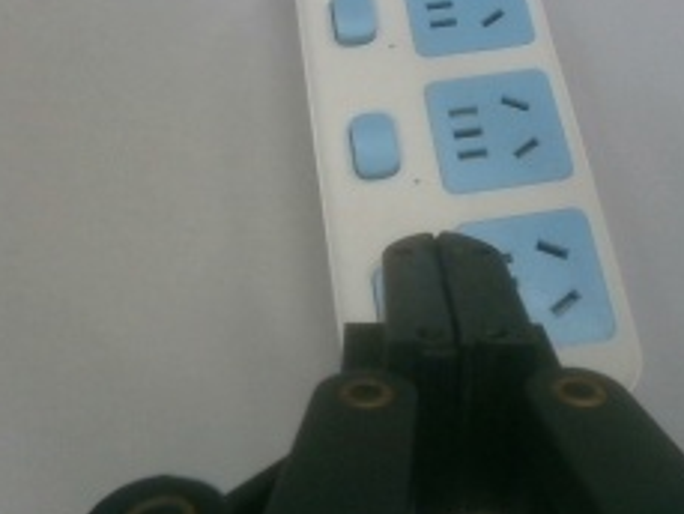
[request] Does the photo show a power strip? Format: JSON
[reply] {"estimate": true}
